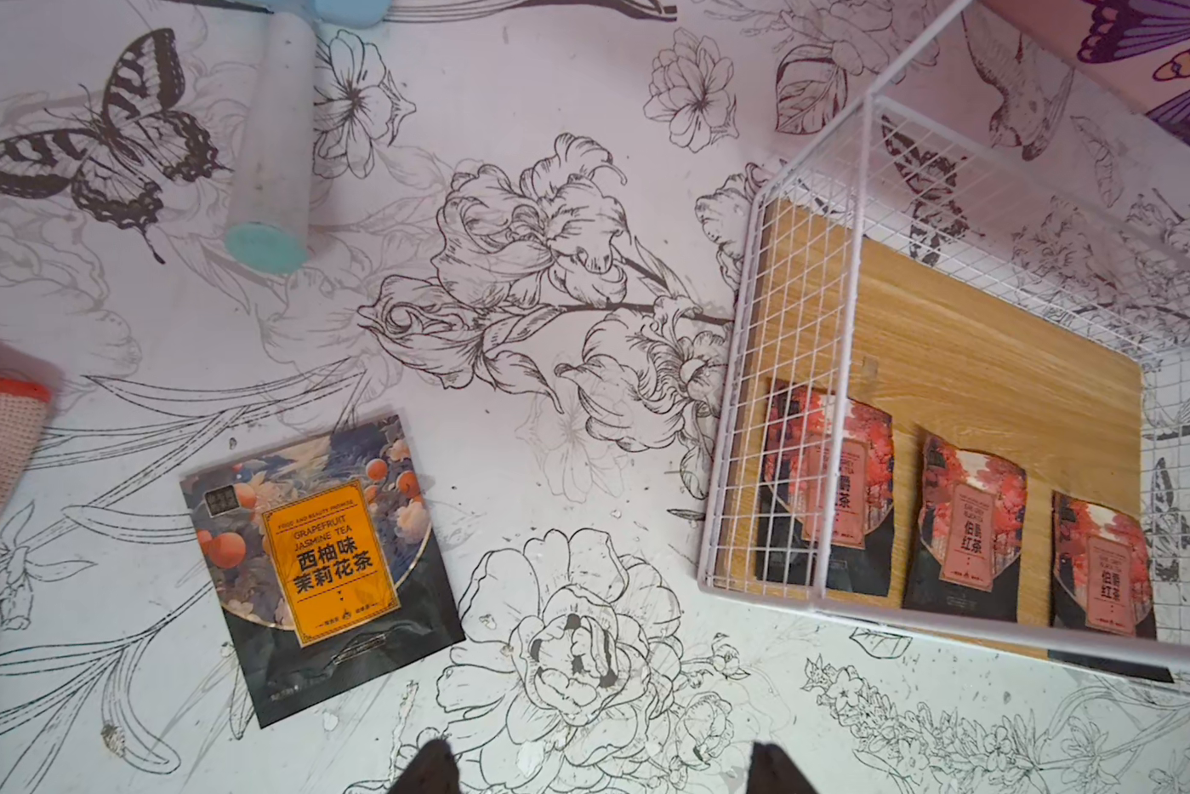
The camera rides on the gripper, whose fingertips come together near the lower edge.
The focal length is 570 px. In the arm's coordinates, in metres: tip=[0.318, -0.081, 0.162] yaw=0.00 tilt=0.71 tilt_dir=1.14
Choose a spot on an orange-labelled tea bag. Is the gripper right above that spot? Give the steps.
Orange-labelled tea bag: at (321, 569)
Where the gripper would land: (482, 643)
Error right in the image: about -0.062 m
Error up in the image: about 0.029 m
Image right, in the arm's axes = (cos(yaw), sin(yaw)) = (cos(0.00), sin(0.00)) = (1.000, 0.000)
Image up, in the arm's axes = (-sin(yaw), cos(yaw)) = (0.000, 1.000)
Move = error right * image right + error up * image up = -0.062 * (1.000, 0.000) + 0.029 * (0.000, 1.000) = (-0.062, 0.029) m
Target = tip + move = (0.318, -0.081) + (-0.062, 0.029) = (0.256, -0.052) m
Length of the move = sqrt((-0.062)^2 + 0.029^2) = 0.068 m
Lined up (within 0.02 m)? 0.068 >= 0.02, so no
